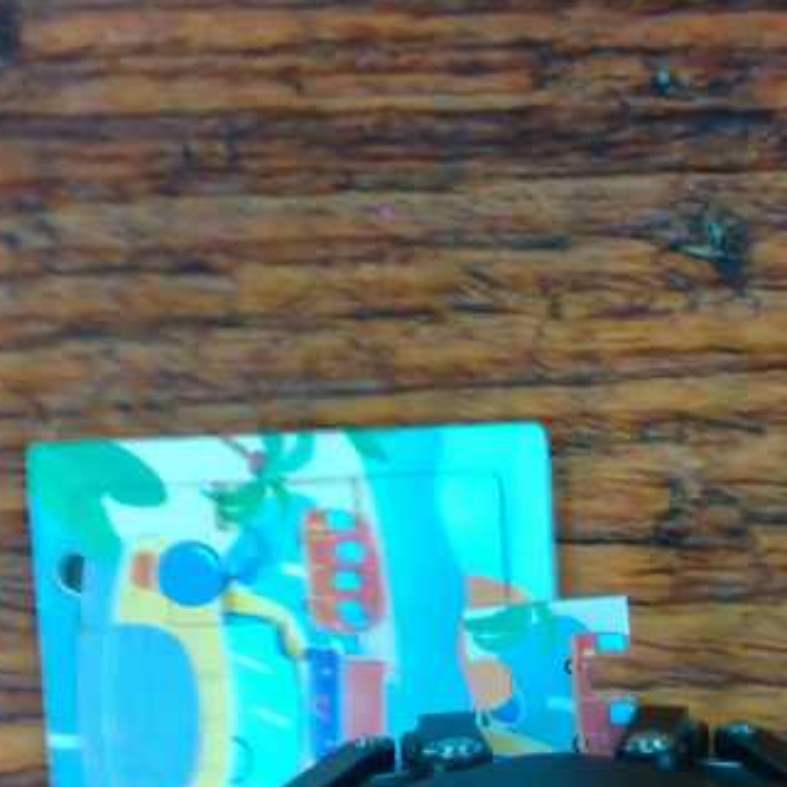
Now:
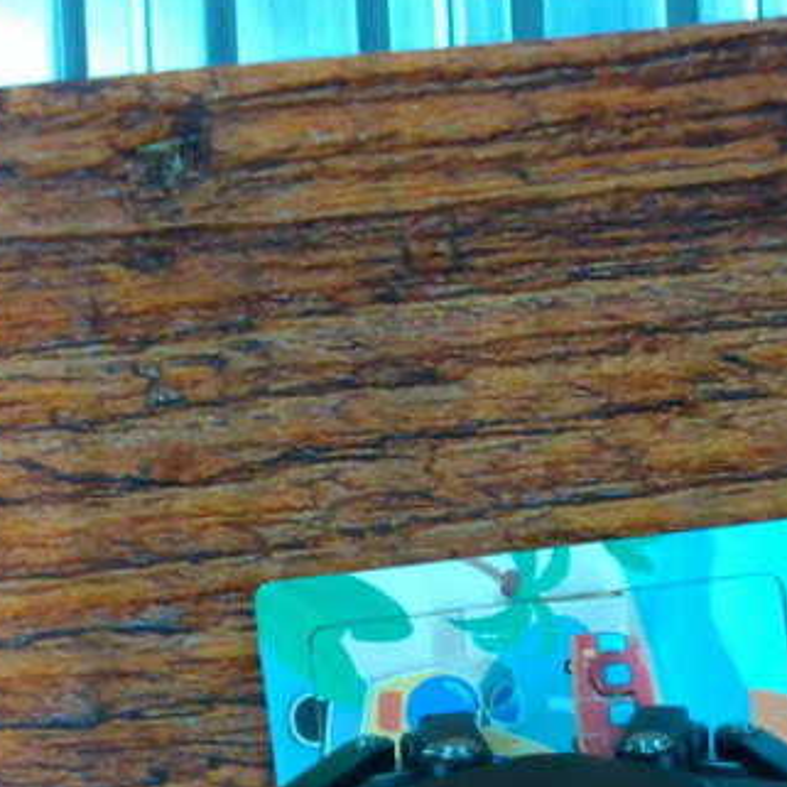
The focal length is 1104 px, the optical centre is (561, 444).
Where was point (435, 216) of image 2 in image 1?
[214, 119]
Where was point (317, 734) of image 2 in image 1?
[78, 585]
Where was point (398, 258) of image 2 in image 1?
[178, 155]
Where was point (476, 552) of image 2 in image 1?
[231, 432]
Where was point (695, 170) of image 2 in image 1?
[454, 97]
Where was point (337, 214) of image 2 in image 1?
[126, 110]
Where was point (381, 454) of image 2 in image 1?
[153, 336]
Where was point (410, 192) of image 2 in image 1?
[195, 94]
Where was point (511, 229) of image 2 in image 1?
[282, 136]
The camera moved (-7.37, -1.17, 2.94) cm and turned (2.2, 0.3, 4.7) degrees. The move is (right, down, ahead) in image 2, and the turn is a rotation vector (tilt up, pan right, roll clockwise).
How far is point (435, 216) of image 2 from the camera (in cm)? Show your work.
Match in image 1: (214, 119)
Lens distortion: small
With the camera's turn undone = (214, 119) rotated by (-2.2, -0.3, -4.7) degrees = (188, 193)
Disparity in x = 188 - 435 = -247 px
Pixels from centre = 188 - 561 = -373 px
Depth = (focal length * move right - pixels from centre * move ahead) / disparity = (1104 * (-7.37) - (-373) * 2.94) / (-247) = (-8136.48 - (-1096.62)) / (-247) = -7039.86 / (-247) = 28.5 cm
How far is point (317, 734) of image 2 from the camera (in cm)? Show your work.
Match in image 1: (78, 585)
Lens distortion: small
With the camera's turn undone = (78, 585) rotated by (-2.2, -0.3, -4.7) degrees = (83, 668)
Disparity in x = 83 - 317 = -234 px
Pixels from centre = 83 - 561 = -478 px
Depth = (focal length * move right - pixels from centre * move ahead) / disparity = (1104 * (-7.37) - (-478) * 2.94) / (-234) = (-8136.48 - (-1405.32)) / (-234) = -6731.16 / (-234) = 28.8 cm
